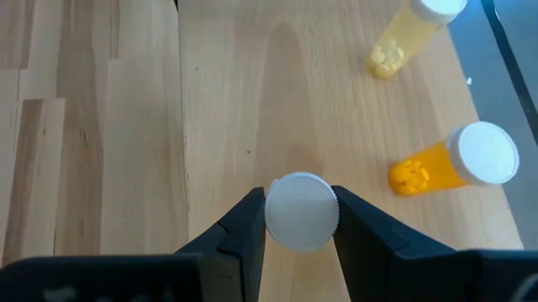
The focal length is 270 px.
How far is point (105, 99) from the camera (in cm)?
31.5
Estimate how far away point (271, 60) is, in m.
0.184
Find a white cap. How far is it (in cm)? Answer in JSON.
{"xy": [484, 156], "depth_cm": 10.9}
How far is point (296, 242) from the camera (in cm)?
9.0
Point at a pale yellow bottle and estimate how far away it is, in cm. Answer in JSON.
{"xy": [423, 16], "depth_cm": 13.3}
